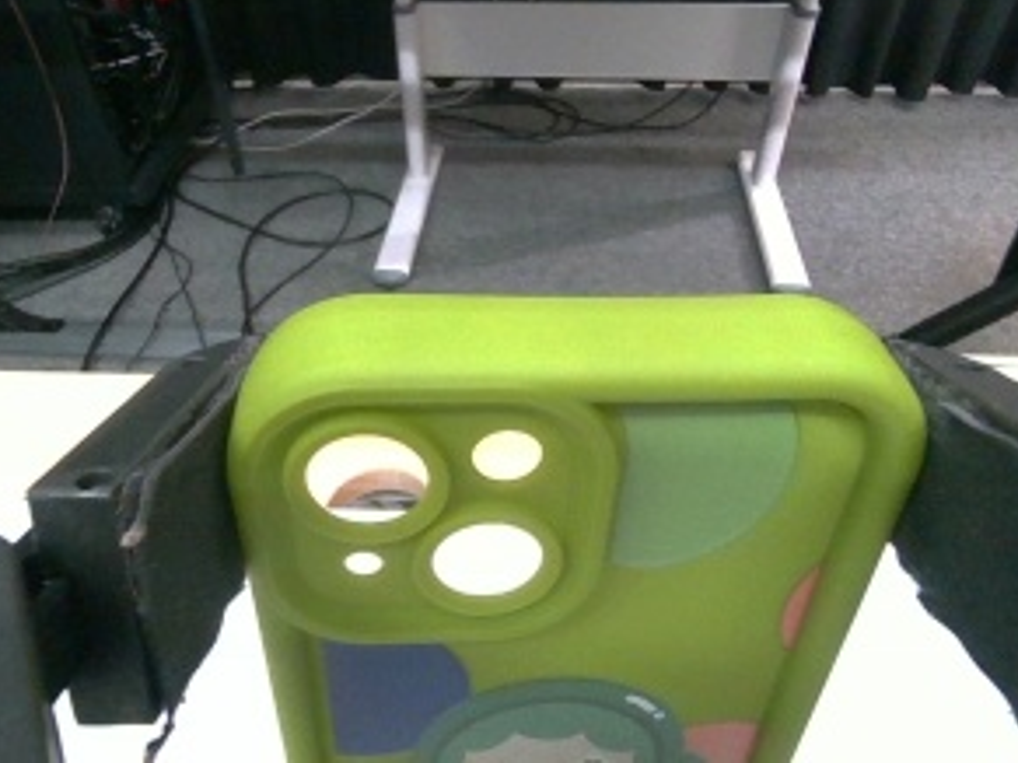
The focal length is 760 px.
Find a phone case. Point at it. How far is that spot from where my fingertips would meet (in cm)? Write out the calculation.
Where the fingertips would meet: at (548, 385), depth ≈ 11.2 cm
Phone case: at (568, 491), depth ≈ 7.8 cm
Ahead = object depth - fingertip depth = 7.8 - 11.2 = -3.4 cm
Right of the fingertips ≈ -0.1 cm
Down from the fingertips ≈ 0.9 cm
Total distance = √(ahead² + right² + down²) = √((-3.4)² + (-0.1)² + 0.9²) = 3.5 cm
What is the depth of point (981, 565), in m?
0.075
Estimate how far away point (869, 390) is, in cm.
7.6
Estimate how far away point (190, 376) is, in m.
0.082
